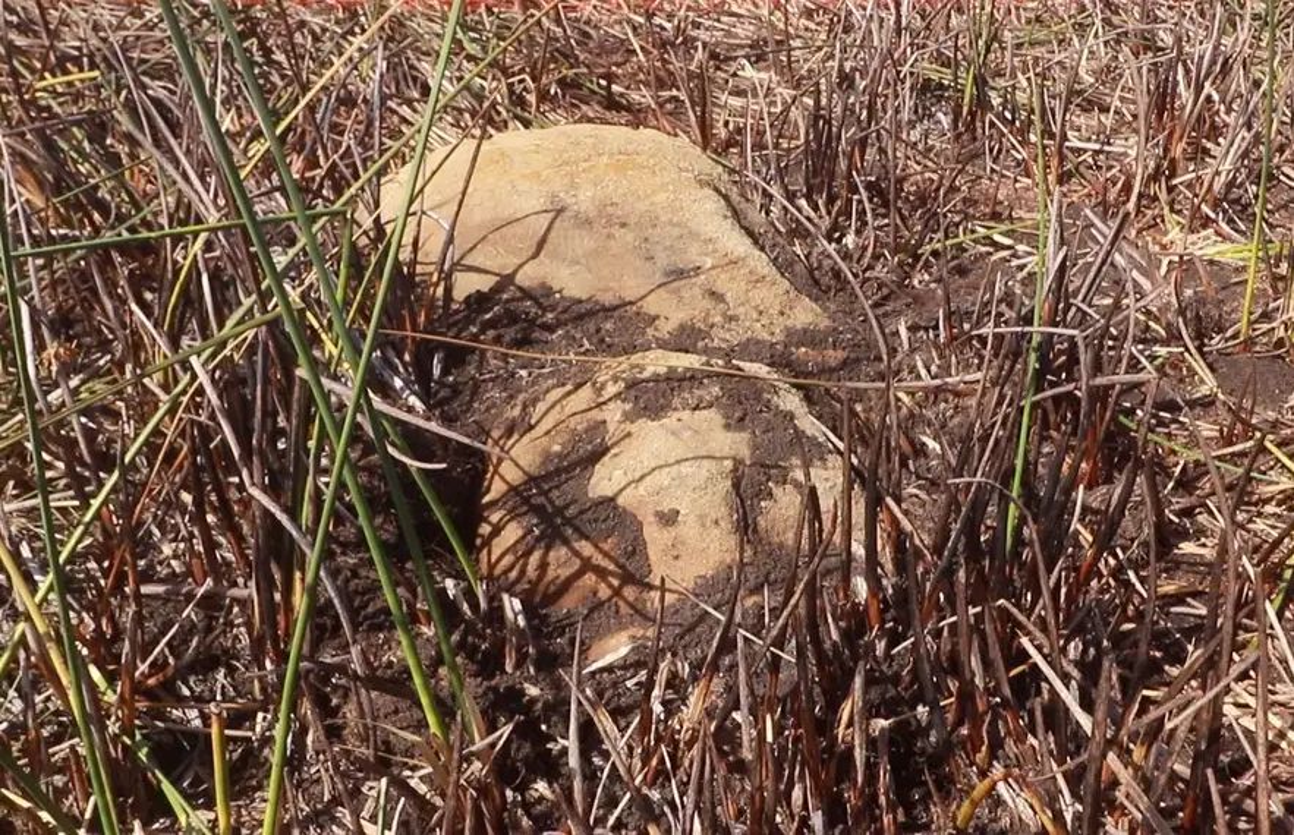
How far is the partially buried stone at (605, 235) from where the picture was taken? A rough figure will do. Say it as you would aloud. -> One hundred twenty centimetres
